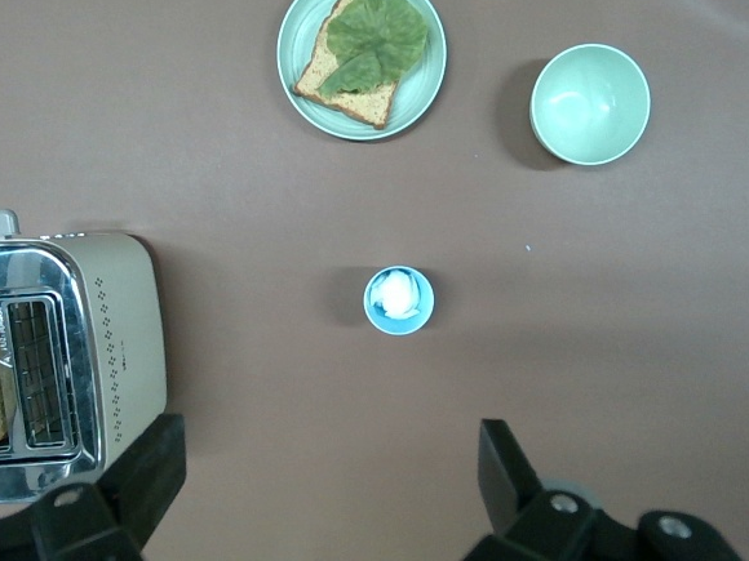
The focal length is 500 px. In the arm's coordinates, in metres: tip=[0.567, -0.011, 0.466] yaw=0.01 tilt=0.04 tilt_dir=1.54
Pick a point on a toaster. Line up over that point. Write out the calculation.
Toaster: pixel (69, 302)
Spot straight below the gripper: (356, 288)
Error right in the image: about -0.262 m
Error up in the image: about 0.013 m, after correcting for the viewing angle (in raw pixels, the point is below the landing spot)
Image right, in the arm's axes = (cos(yaw), sin(yaw)) = (cos(0.01), sin(0.01)) = (1.000, 0.010)
Image up, in the arm's axes = (-sin(yaw), cos(yaw)) = (-0.010, 1.000)
Move = error right * image right + error up * image up = -0.262 * (1.000, 0.010) + 0.013 * (-0.010, 1.000) = (-0.262, 0.010) m
New position = tip + move = (0.567, -0.011) + (-0.262, 0.010) = (0.305, -0.001) m
Distance to move = sqrt((-0.262)^2 + 0.010^2) = 0.262 m
Lined up to begin with (within 0.02 m)? 0.262 >= 0.02, so no
